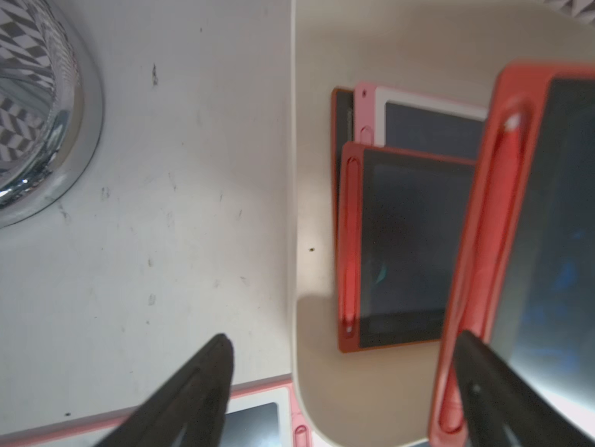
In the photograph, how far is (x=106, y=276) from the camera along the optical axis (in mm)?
178

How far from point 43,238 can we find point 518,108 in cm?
25.4

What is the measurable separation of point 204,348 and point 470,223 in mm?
101

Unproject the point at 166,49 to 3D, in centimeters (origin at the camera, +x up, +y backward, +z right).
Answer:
(11.5, -19.2, -9.1)

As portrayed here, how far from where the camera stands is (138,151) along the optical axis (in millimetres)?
186

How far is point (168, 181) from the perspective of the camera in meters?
0.189

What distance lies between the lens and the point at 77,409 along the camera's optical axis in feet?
0.554

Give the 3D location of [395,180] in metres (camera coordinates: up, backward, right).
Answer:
(0.031, -0.198, 0.078)

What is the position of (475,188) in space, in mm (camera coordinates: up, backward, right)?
(12, -89, 65)

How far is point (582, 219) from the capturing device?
0.284ft

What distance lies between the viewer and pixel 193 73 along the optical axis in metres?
0.196

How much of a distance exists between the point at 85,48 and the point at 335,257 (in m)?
0.205

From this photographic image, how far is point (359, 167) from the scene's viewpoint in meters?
0.194

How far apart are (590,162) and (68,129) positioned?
0.831 feet

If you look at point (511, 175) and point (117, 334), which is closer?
point (511, 175)

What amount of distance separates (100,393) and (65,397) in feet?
0.060

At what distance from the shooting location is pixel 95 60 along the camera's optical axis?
0.177 m

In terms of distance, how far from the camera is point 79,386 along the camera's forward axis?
0.171 metres

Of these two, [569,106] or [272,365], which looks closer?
[569,106]

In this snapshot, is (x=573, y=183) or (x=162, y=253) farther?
(x=162, y=253)

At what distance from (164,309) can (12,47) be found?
165mm
